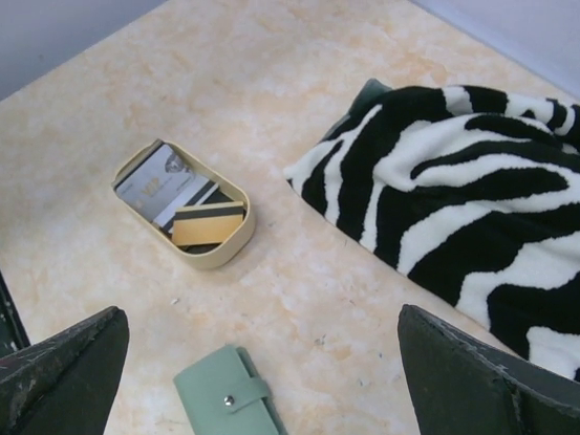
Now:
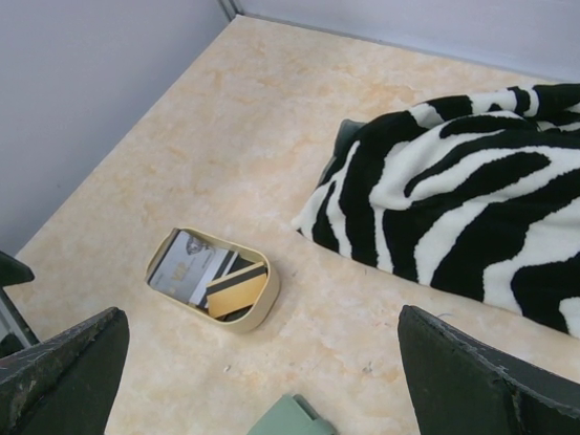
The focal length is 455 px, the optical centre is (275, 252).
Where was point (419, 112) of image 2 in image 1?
[451, 95]
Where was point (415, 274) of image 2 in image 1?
[396, 260]
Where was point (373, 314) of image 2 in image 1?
[341, 288]
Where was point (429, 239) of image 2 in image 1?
[421, 229]
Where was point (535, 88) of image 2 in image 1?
[574, 107]
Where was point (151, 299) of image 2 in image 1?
[113, 206]
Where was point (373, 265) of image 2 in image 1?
[356, 239]
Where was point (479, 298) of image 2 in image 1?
[453, 302]
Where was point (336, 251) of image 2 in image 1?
[321, 213]
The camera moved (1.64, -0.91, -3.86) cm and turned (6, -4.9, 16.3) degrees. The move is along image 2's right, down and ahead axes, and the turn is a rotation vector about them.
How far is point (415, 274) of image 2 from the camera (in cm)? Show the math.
In image 1: (396, 260)
Lens distortion: small
With the camera's turn undone = (396, 260) rotated by (-6, 4.9, -16.3) degrees = (443, 267)
Disparity in x = 443 - 415 = 28 px
Pixels from centre = 443 - 275 = 168 px
Depth = (focal length * move right - pixels from centre * move ahead) / disparity = (455 * 1.64 - 168 * (-3.86)) / 28 = (746.2 - (-648.48)) / 28 = 1394.68 / 28 = 49.8 cm
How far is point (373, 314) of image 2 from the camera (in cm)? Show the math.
In image 1: (341, 288)
Lens distortion: small
With the camera's turn undone = (341, 288) rotated by (-6, 4.9, -16.3) degrees = (396, 311)
Disparity in x = 396 - 373 = 23 px
Pixels from centre = 396 - 275 = 121 px
Depth = (focal length * move right - pixels from centre * move ahead) / disparity = (455 * 1.64 - 121 * (-3.86)) / 23 = (746.2 - (-467.06)) / 23 = 1213.26 / 23 = 52.8 cm
